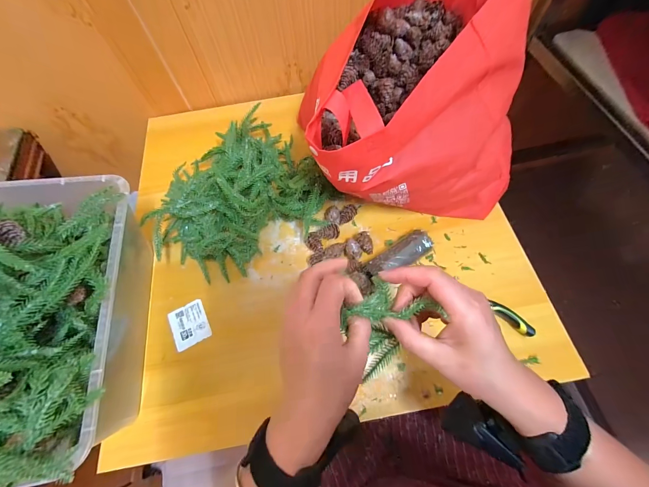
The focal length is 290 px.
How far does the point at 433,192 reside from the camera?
1.287ft

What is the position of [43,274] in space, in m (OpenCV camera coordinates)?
(-0.265, 0.030, 0.269)

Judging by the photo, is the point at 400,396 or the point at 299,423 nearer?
the point at 299,423

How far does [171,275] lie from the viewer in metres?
0.43

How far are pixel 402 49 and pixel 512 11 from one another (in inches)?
5.74

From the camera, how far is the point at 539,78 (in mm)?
603

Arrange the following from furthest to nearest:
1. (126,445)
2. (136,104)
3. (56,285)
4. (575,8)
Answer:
(136,104) → (575,8) → (126,445) → (56,285)

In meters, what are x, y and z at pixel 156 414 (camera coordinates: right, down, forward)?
(-0.211, 0.215, 0.357)

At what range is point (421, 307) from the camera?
234 millimetres

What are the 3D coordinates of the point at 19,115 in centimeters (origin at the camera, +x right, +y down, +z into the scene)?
(-64.4, -26.9, 60.2)

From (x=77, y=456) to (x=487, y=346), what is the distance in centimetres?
32.4

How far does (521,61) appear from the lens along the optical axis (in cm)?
36.1

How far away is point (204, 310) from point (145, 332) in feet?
0.27

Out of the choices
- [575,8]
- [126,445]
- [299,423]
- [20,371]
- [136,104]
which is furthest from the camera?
[136,104]

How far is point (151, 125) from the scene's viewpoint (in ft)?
1.96

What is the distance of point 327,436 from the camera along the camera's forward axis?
21.3 centimetres

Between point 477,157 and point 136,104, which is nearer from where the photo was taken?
point 477,157

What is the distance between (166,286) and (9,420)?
227 millimetres

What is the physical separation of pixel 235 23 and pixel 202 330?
50.5 centimetres

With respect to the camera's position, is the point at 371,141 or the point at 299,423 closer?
the point at 299,423

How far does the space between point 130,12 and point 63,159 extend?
41.7cm

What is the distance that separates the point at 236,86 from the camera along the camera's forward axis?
0.58 m

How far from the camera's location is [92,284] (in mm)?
280
